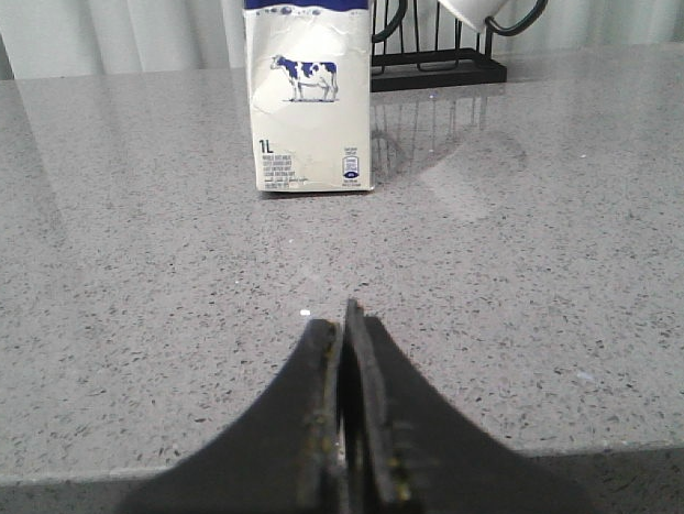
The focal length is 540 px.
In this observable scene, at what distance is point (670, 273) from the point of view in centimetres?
25.4

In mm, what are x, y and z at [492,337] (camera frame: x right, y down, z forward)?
(61, 33, 222)

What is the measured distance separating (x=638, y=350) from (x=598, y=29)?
69.7 centimetres

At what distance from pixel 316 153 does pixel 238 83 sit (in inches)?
14.30

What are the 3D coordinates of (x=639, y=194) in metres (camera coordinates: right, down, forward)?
(0.179, -0.038, 0.327)

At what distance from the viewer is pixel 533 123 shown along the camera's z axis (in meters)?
0.453

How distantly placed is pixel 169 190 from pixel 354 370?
302 mm

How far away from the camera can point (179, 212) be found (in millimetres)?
340

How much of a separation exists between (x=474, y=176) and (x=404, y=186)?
0.050 meters

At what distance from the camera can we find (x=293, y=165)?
33.5 cm

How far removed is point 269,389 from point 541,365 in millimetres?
149

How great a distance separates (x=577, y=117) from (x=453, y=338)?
32.3 cm

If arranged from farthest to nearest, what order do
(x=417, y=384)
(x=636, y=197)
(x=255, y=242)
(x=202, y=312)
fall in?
(x=636, y=197), (x=255, y=242), (x=202, y=312), (x=417, y=384)

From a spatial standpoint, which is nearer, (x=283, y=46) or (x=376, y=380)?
(x=376, y=380)

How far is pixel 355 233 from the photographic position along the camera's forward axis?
0.303 metres

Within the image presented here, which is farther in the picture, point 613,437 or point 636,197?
point 636,197

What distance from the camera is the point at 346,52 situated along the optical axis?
300 mm

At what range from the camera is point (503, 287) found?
0.251 meters

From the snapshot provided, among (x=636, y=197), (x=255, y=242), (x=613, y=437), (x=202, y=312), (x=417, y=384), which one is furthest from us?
(x=636, y=197)

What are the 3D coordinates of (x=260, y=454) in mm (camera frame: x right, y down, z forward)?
(-10, 24, 68)

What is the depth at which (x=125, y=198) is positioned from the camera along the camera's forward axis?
14.29 inches

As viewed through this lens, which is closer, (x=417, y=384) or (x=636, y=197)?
(x=417, y=384)

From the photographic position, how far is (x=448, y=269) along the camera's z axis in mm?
267
